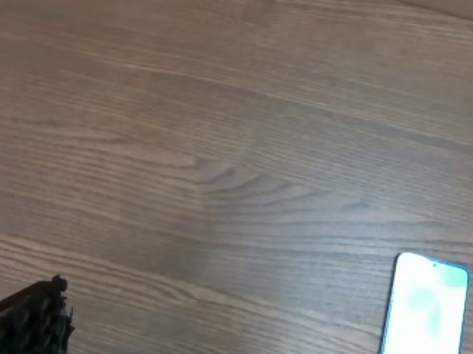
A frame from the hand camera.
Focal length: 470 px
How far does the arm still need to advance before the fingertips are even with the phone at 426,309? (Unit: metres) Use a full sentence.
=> Along where the gripper points, the separation between its tips and the phone at 426,309 is 0.269 metres.
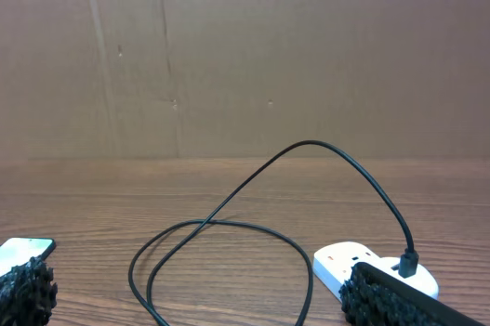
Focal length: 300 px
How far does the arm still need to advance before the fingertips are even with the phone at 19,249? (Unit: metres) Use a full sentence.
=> Along where the gripper points, the separation between its tips and the phone at 19,249 is 0.245 metres.
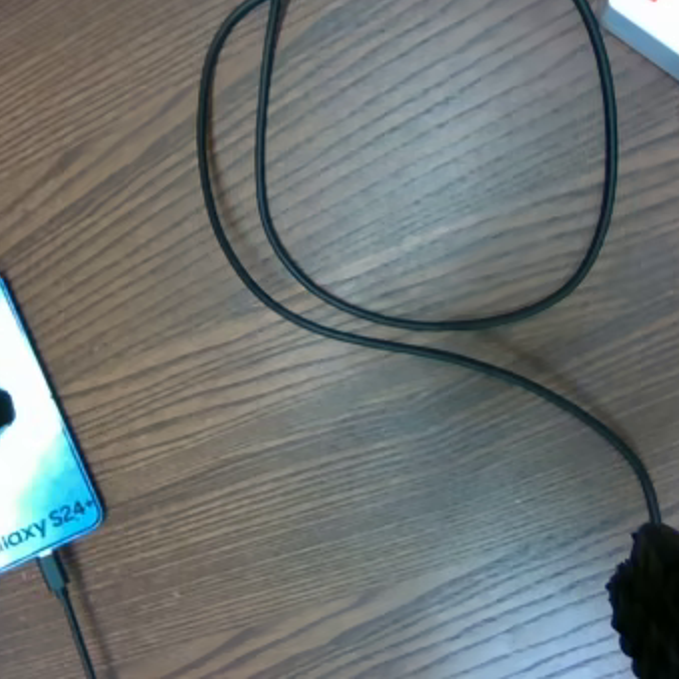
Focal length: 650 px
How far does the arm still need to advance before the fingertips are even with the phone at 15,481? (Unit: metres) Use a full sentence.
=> Along where the gripper points, the separation between its tips and the phone at 15,481 is 0.231 metres.
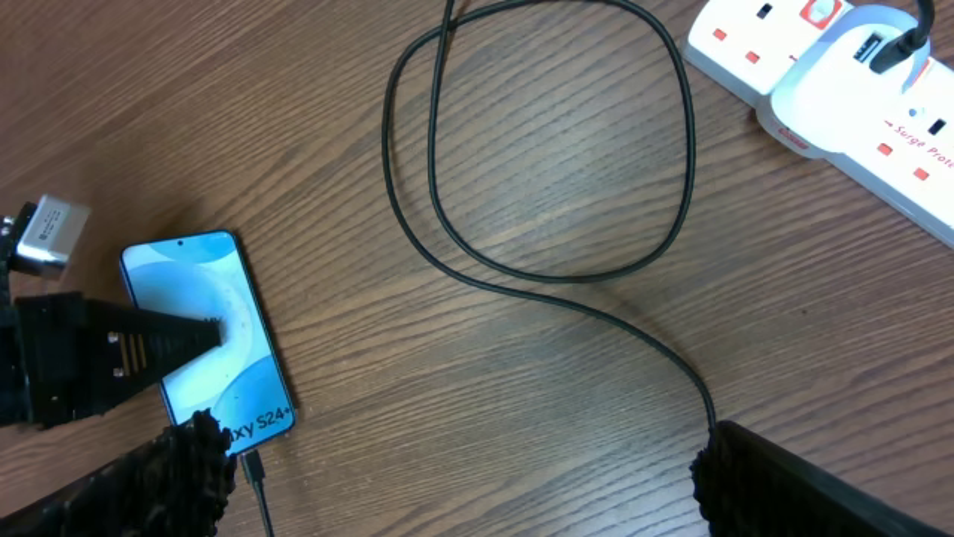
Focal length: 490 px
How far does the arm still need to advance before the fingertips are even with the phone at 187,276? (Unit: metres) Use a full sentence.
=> Along where the gripper points, the separation between its tips and the phone at 187,276 is 0.235 metres.
